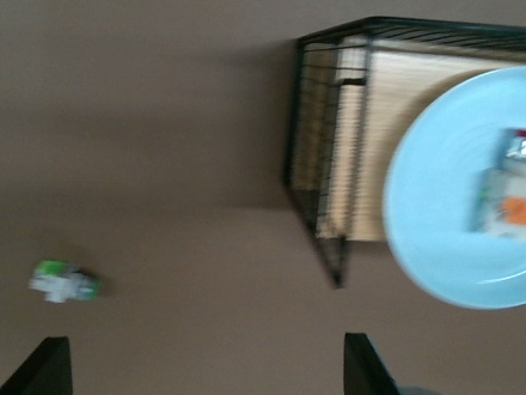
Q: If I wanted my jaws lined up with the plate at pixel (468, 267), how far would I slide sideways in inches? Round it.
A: Just about 8 in right.
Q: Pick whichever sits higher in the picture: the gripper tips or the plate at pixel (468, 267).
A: The plate at pixel (468, 267) is higher in the picture.
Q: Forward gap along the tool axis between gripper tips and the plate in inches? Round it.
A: The plate: 8 in.
